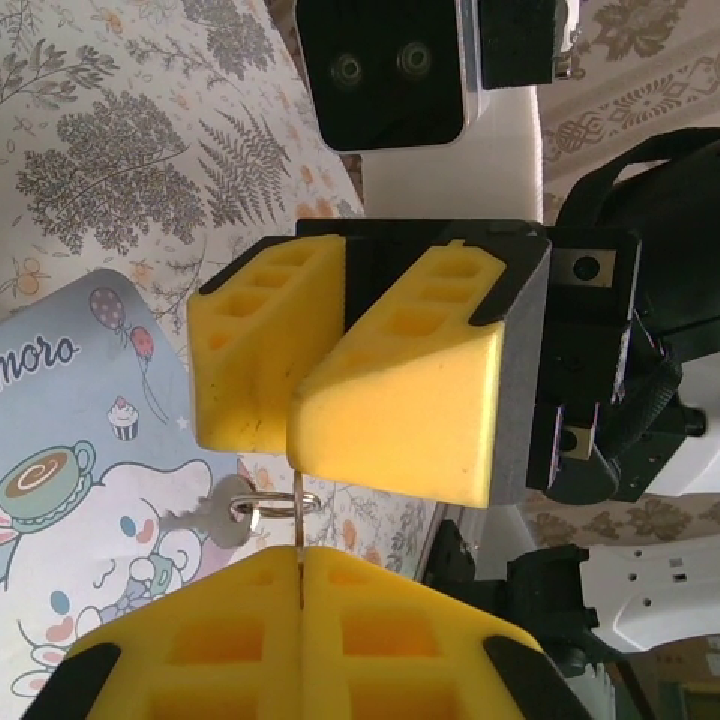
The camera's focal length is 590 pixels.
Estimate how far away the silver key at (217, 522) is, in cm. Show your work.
Physical size: about 2.6 cm
Edge pixels: (202, 498), (234, 548)
Size in pixels = sqrt((234 - 202)^2 + (548 - 498)^2) = 59 px
Depth = focal length * physical size / size in pixels = 590 * 2.6 / 59 = 26.0 cm
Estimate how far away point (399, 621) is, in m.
0.072
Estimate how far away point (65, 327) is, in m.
0.209
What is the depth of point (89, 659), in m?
0.061
